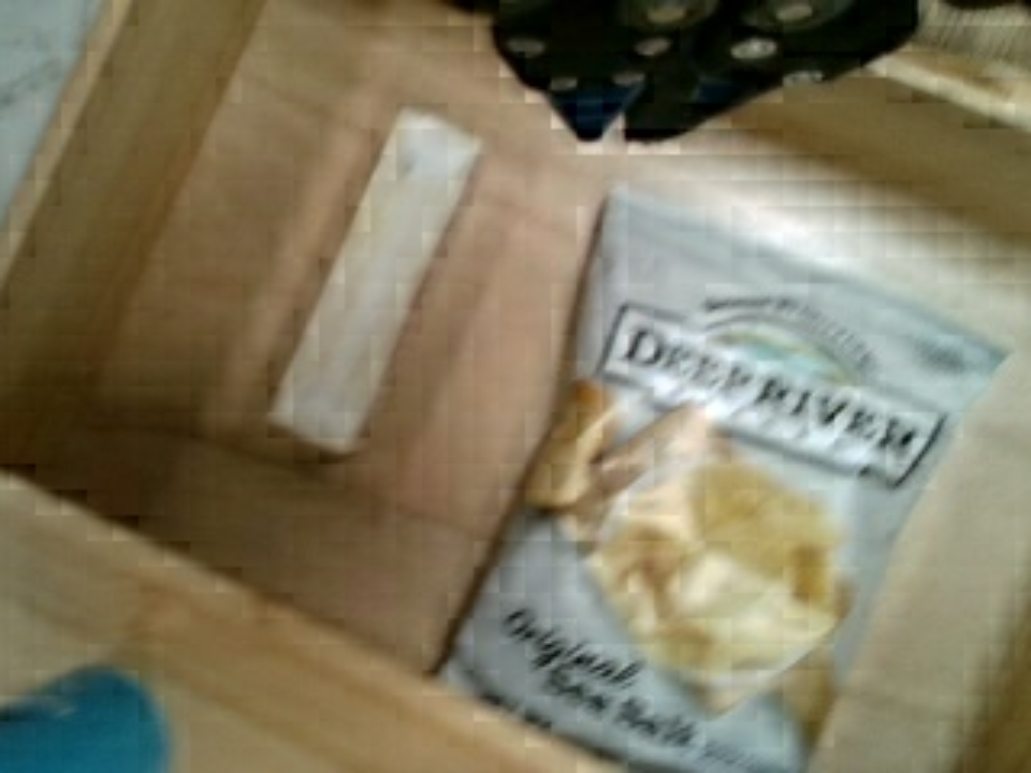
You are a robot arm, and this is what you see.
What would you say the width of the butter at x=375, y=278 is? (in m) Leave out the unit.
0.029
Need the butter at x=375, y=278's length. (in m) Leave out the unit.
0.118
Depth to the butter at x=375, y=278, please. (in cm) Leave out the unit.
33.2
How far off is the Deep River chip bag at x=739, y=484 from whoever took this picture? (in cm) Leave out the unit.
30.9
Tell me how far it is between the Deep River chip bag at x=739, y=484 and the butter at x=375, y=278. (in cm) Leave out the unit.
13.4
